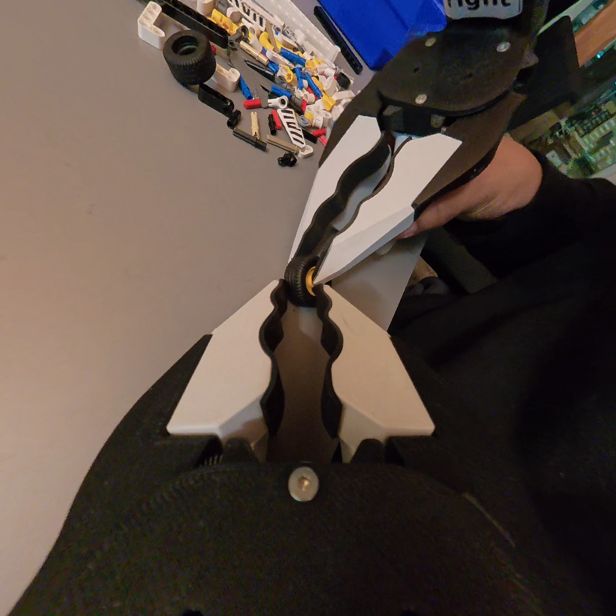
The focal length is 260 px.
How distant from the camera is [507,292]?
8.09 inches

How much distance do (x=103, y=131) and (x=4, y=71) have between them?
0.146 feet

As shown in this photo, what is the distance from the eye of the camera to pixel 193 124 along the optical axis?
0.168 metres

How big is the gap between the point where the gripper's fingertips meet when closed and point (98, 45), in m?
0.189

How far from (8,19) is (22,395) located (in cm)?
19.3

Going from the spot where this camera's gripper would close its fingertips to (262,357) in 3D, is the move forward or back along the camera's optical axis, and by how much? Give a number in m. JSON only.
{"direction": "back", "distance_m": 0.068}

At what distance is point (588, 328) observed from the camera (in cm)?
14.7

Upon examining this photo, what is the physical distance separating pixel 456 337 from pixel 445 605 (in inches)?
7.29

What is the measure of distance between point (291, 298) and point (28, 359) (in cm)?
11.6

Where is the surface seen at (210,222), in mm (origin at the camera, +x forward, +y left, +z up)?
(152, 57, 50)

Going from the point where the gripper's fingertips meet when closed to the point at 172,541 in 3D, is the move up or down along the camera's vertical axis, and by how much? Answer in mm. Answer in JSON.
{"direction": "down", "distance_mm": 53}

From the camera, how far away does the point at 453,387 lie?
0.541 ft

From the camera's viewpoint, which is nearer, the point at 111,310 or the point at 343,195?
the point at 111,310

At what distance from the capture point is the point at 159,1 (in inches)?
6.94

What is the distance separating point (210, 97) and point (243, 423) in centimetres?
20.9

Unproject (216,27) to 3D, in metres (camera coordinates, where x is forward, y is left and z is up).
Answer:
(0.183, 0.065, 0.199)

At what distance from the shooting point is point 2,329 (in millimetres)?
97

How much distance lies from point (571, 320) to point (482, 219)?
0.098 meters

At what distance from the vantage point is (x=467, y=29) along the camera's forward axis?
0.141 metres

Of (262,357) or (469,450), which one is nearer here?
(469,450)

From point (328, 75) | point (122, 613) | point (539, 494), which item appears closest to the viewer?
point (122, 613)

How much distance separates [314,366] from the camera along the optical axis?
15.3 centimetres

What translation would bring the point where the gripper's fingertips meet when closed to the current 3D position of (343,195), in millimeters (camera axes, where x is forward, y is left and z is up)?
(4, -22, 54)

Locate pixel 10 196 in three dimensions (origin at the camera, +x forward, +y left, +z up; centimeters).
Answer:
(11.1, 12.7, 4.8)

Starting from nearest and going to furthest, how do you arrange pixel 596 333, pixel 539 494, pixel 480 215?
pixel 539 494
pixel 596 333
pixel 480 215

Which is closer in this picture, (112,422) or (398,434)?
(398,434)

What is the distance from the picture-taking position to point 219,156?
170 millimetres
